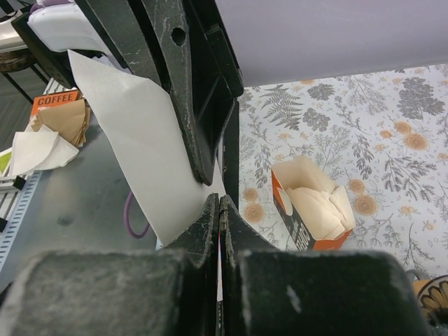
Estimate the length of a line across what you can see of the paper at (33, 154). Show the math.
Actual span ~ 9.5 cm
Edge pixels: (33, 132), (33, 169)
Span in the image = 169 - 132 = 37 px
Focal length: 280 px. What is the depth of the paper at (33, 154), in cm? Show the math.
Distance = focal length * actual span / span in the image = 280 * 9.5 / 37 = 71.9 cm
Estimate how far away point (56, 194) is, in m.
0.642
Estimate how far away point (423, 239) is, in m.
0.447
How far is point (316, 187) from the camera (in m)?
0.434
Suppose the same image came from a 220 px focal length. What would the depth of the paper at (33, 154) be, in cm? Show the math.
Distance = focal length * actual span / span in the image = 220 * 9.5 / 37 = 56.5 cm
